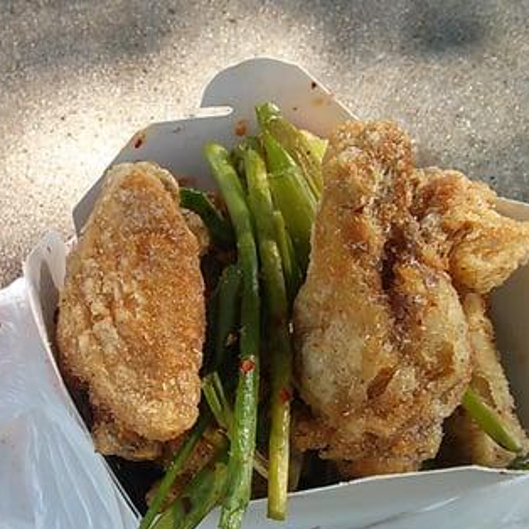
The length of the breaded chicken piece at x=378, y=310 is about 9.0 centimetres.
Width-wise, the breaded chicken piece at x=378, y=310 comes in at 4.2 centimetres.
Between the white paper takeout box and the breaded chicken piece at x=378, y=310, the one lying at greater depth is the white paper takeout box.
